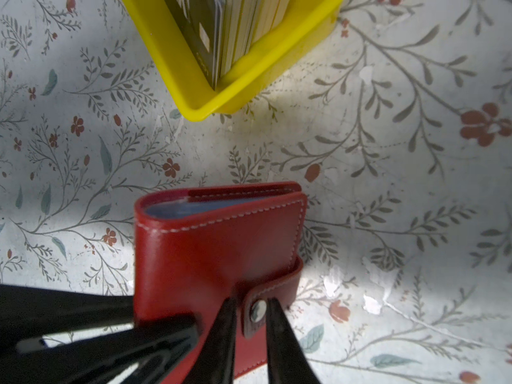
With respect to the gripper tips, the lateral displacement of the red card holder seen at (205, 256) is 17 mm left.
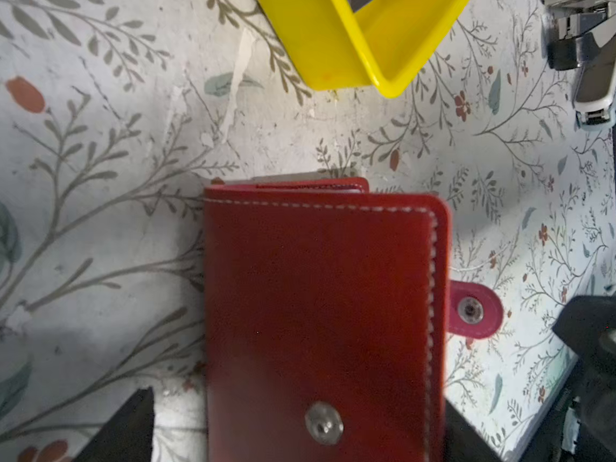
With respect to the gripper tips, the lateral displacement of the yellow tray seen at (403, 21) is 52 mm right.
